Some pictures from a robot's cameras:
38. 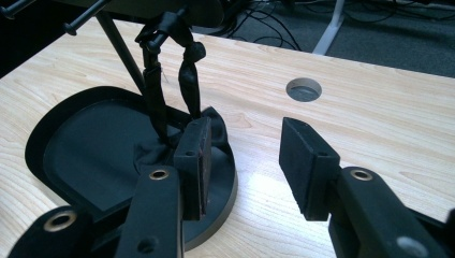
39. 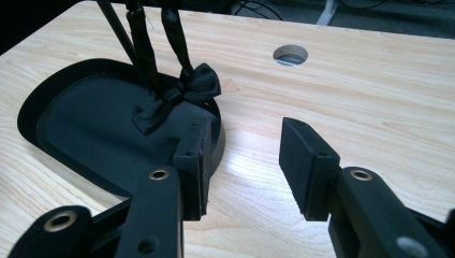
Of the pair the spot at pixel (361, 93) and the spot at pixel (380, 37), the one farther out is the spot at pixel (380, 37).
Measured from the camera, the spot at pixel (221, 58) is thirty-six centimetres away.
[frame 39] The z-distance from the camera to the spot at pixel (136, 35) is twenty centimetres.
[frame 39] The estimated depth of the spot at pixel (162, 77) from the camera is thirty-one centimetres.
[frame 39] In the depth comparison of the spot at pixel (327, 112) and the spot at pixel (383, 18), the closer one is the spot at pixel (327, 112).
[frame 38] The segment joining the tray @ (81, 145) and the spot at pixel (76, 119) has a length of five centimetres.
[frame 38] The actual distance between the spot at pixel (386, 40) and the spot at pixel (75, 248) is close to one hundred seventy-four centimetres.
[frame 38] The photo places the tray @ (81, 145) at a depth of thirty-three centimetres.
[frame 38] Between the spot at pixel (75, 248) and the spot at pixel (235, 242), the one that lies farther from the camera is the spot at pixel (235, 242).
